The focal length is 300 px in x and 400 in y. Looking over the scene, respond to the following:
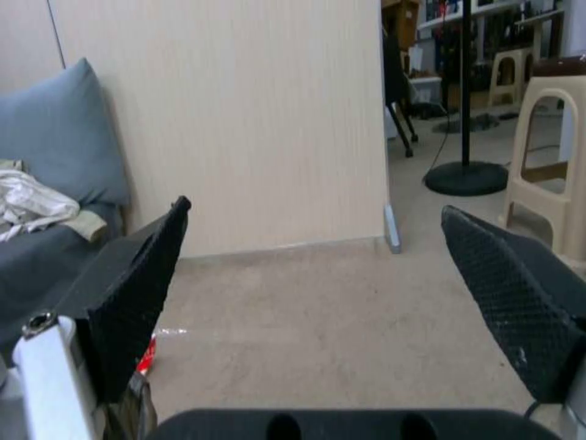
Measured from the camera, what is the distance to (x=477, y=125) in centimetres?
254.7

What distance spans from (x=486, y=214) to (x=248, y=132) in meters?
1.033

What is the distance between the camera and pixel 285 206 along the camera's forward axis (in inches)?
49.54

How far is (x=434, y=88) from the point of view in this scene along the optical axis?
340.2 centimetres

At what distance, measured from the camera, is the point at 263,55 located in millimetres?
1122

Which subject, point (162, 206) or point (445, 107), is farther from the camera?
point (445, 107)

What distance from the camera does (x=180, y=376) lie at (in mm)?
801

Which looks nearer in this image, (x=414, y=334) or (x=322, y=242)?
(x=414, y=334)

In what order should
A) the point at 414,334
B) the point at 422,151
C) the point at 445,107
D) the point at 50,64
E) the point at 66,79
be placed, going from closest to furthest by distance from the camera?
the point at 414,334 → the point at 66,79 → the point at 50,64 → the point at 422,151 → the point at 445,107

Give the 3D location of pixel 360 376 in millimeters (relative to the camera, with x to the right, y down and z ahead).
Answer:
(151, 282, 700)

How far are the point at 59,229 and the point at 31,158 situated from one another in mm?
300

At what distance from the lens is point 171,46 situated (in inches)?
45.29

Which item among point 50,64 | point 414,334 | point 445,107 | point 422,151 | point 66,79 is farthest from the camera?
point 445,107

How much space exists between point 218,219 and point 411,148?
1.589 meters

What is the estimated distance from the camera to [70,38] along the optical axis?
1.188m

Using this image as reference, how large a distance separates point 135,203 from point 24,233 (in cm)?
39.5

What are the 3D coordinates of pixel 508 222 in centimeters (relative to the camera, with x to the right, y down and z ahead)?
(83.2, 1.6, 116.2)

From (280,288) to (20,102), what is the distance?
1.133 metres

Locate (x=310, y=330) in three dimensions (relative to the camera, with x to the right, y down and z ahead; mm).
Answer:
(41, 246, 862)

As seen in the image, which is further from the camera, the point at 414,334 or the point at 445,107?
the point at 445,107

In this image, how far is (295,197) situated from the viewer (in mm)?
1244

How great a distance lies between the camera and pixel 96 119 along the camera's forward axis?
1.168 meters

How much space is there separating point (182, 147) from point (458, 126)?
8.066 feet
